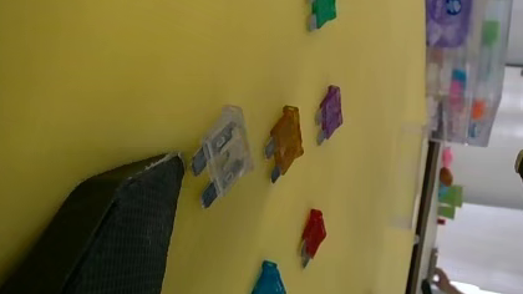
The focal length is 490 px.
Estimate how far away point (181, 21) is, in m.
0.09
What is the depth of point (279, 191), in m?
0.15
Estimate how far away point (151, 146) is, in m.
0.09
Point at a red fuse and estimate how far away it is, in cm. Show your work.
Pixel: (314, 233)
Edge pixels: (303, 266), (322, 213)
Size in pixels = sqrt((322 - 303)^2 + (266 - 213)^2) = 56 px
Physical size: about 2.1 cm
Distance from the camera = focal length * physical size / size in pixels = 490 * 2.1 / 56 = 18.4 cm
